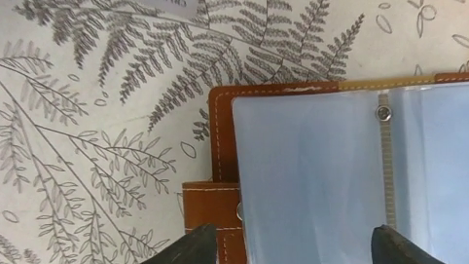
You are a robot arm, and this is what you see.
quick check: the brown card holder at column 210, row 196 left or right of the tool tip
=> Left
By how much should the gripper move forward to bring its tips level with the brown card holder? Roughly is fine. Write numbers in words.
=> Three centimetres
